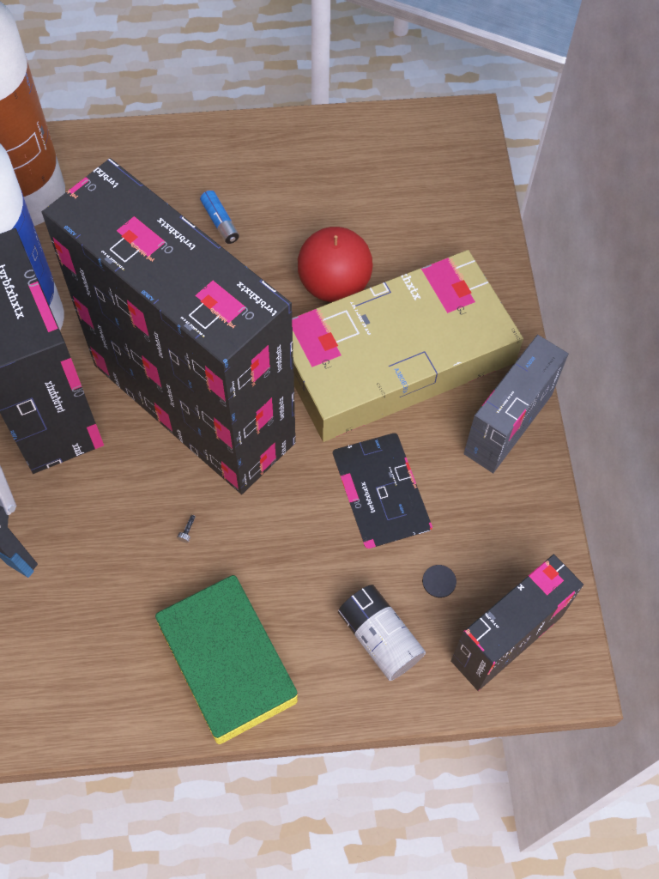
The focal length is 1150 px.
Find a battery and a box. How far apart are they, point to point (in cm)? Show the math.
Battery: at (220, 217), depth ≈ 97.4 cm
Box: at (178, 323), depth ≈ 70.6 cm
Gap across the image ≈ 11.7 cm
Depth gap = 97.4 - 70.6 = 26.8 cm
Total distance = sqrt(gap across the image^2 + depth gap^2) = sqrt(11.7^2 + 26.8^2) = 29.2 cm
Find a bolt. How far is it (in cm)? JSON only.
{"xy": [184, 534], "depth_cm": 85.4}
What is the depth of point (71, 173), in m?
1.009
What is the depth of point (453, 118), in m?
1.043
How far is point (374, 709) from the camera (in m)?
0.809
